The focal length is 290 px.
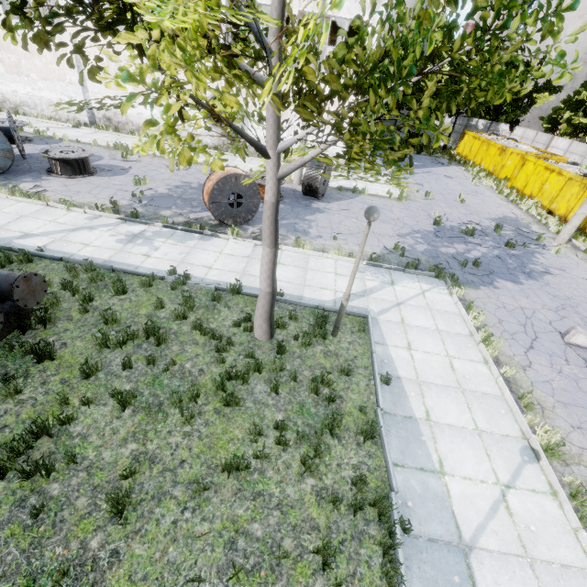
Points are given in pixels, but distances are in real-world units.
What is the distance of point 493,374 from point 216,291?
24.0ft

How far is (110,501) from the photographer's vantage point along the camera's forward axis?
156 inches

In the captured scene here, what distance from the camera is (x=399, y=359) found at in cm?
727

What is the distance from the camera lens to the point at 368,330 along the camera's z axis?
7.95m

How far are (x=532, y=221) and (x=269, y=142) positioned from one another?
2033 cm

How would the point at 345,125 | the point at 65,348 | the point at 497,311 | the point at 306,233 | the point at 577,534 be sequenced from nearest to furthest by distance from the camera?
1. the point at 577,534
2. the point at 65,348
3. the point at 497,311
4. the point at 306,233
5. the point at 345,125

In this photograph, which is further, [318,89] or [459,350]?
[459,350]

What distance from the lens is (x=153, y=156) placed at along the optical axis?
17.9 metres

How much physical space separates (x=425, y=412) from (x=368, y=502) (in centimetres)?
249

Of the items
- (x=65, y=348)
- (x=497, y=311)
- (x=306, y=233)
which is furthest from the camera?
(x=306, y=233)

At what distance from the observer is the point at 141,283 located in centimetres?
798

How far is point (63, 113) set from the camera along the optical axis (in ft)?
68.8

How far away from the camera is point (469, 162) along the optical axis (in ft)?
101

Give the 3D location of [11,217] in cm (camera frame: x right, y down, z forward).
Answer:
(-959, -257, 998)

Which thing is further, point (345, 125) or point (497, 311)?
point (345, 125)

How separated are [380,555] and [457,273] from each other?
9.80 metres

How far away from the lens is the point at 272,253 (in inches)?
227

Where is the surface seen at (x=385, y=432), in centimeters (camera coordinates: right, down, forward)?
(174, 262, 554)

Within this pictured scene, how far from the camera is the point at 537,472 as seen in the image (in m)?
5.47

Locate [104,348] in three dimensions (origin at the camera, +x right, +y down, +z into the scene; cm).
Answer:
(-409, 118, 633)

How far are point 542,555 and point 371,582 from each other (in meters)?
2.79

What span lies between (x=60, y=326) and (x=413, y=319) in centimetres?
902

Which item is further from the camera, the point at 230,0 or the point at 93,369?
the point at 93,369
